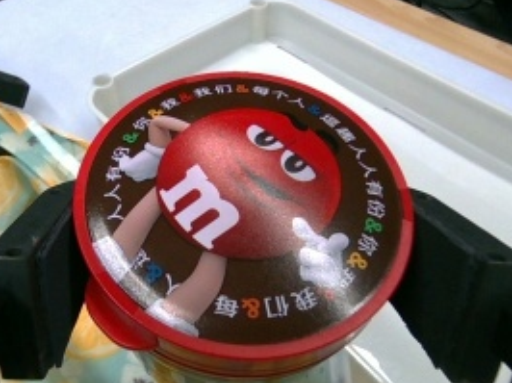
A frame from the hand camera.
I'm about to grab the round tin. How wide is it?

Just about 6.5 cm.

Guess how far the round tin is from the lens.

It's about 8.1 cm away.

